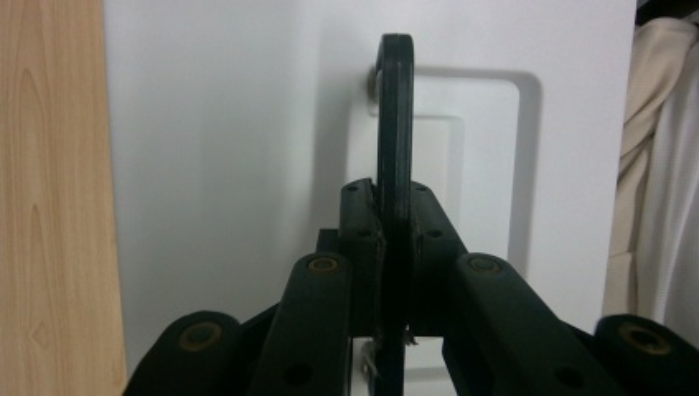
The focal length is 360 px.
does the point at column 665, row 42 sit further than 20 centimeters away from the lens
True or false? True.
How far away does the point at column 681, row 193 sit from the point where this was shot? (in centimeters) Somewhere near 29.1 centimeters.
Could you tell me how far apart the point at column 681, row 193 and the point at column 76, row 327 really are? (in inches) 19.6 inches
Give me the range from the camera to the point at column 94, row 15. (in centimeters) Its depth is about 25.5 centimeters.
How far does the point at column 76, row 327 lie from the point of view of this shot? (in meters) Roughly 0.279 meters from the viewpoint.
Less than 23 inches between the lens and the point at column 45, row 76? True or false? True.
